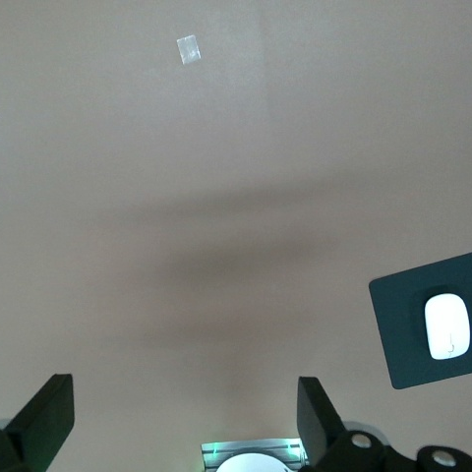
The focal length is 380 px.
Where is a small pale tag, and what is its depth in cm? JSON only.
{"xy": [189, 50], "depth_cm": 48.4}
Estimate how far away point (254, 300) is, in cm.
58.9
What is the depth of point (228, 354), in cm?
62.3
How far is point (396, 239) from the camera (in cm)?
54.5
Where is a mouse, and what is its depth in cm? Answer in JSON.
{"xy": [445, 327], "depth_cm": 56.8}
